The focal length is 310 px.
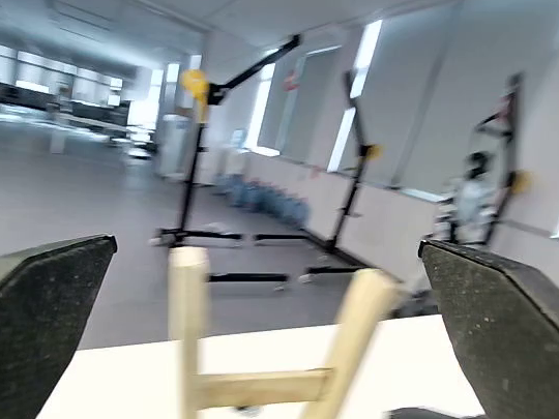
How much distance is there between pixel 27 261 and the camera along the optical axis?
0.213 feet

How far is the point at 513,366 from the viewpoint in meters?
0.061

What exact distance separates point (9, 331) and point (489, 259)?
0.334ft

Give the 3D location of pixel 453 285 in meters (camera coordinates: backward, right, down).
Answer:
(-0.081, 0.045, 0.020)

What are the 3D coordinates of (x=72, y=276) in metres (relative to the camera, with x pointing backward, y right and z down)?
(-0.077, -0.051, 0.017)

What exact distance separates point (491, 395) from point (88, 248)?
0.339 feet

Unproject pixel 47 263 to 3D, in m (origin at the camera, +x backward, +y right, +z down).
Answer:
(-0.069, -0.052, 0.012)

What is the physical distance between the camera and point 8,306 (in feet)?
0.193

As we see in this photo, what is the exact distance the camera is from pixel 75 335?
80 mm

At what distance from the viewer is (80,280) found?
0.080 meters

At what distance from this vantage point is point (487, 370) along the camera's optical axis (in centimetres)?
6.8

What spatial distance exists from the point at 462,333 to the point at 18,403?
0.098 m

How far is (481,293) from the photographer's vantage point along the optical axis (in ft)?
0.234

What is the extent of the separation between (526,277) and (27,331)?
103mm

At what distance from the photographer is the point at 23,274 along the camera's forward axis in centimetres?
6.2

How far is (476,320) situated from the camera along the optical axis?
0.072m

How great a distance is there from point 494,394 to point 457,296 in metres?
0.022
